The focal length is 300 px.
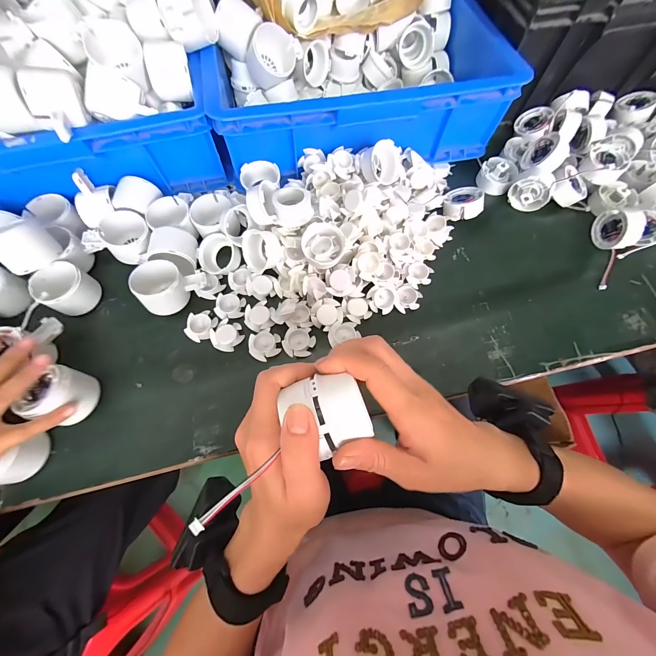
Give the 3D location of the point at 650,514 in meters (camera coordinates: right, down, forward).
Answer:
(0.261, 0.151, 0.241)

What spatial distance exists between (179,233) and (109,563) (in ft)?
1.88

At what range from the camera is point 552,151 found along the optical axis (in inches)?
16.35

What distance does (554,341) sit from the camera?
38.7 centimetres

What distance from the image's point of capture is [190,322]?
390mm

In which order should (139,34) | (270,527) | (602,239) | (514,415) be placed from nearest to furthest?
(270,527) → (514,415) → (139,34) → (602,239)

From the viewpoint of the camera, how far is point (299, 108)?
36.5cm

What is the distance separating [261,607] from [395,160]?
506mm

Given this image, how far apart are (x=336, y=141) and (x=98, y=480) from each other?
0.52 metres

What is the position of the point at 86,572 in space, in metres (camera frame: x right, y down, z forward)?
(-0.388, 0.394, 0.480)

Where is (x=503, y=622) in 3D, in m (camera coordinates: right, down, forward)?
(0.103, 0.172, 0.174)

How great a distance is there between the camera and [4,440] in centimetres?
29.3

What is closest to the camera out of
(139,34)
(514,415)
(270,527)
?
(270,527)

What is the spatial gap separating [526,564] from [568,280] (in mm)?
368

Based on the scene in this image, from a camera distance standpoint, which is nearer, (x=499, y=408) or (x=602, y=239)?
(x=499, y=408)

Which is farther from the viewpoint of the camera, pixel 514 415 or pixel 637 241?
pixel 637 241

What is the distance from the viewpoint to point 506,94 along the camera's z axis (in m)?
0.40

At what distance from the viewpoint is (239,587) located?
20.6cm

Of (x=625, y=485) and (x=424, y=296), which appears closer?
(x=625, y=485)

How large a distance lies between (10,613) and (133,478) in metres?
0.30

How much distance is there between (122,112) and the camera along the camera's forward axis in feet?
1.19

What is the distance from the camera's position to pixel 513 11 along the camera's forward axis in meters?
0.39

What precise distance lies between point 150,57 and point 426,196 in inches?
15.22
